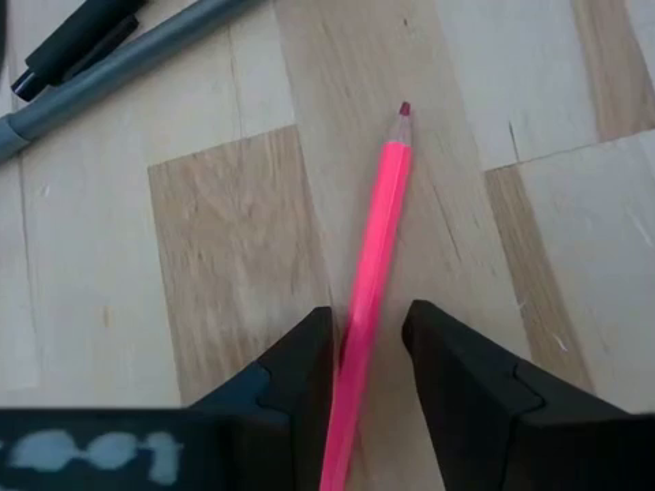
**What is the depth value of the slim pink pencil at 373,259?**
82mm

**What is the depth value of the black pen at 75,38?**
92mm

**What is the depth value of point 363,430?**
85mm

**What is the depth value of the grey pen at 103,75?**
89mm

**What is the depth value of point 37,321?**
95mm

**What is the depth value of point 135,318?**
91mm

